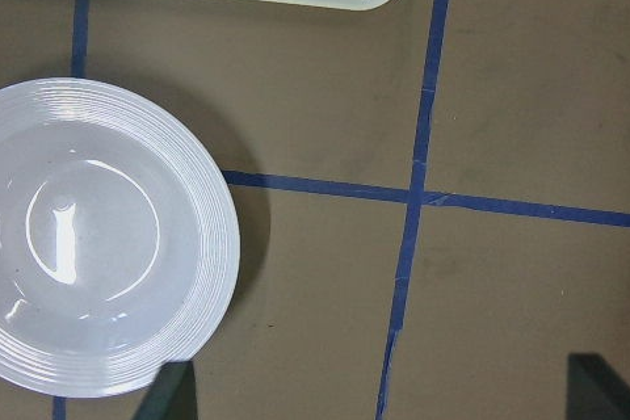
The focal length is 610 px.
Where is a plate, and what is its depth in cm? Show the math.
Pixel: (74, 230)
Edges: (74, 79), (74, 395)
Size in pixels = 395 − 79 = 316 px
Real size ≈ 22.2 cm
Depth = focal length × real size ÷ size in pixels = 610 × 22.2 ÷ 316 = 42.9 cm
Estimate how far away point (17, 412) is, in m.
0.466
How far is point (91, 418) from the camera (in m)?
0.466
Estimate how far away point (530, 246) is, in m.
0.444
